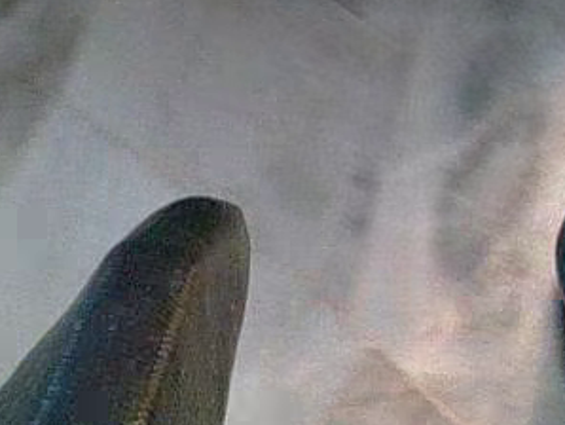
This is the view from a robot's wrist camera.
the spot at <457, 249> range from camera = 66.7 centimeters
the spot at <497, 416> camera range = 65.2 centimeters
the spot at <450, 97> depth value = 67.4 centimeters
